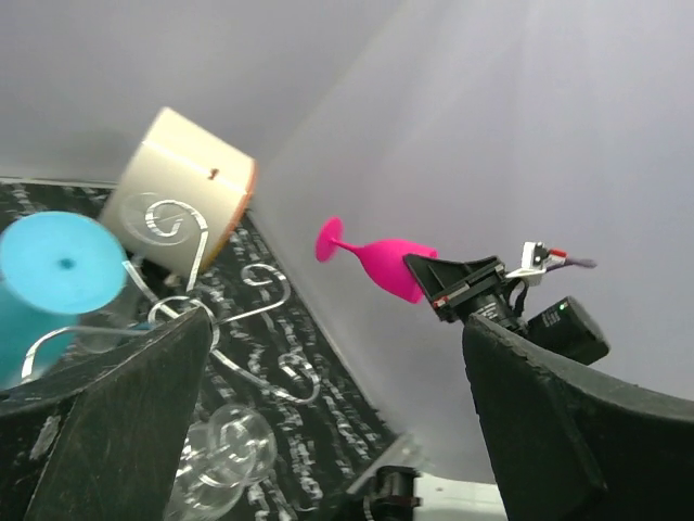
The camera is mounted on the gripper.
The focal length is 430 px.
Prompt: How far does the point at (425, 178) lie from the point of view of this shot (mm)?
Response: 881 mm

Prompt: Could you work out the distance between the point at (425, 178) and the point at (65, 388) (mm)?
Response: 858 mm

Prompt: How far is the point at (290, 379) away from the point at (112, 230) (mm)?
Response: 418 mm

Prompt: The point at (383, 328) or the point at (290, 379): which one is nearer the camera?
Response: the point at (290, 379)

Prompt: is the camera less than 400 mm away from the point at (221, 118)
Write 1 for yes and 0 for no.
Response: 0

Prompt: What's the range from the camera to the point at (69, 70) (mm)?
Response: 636 mm

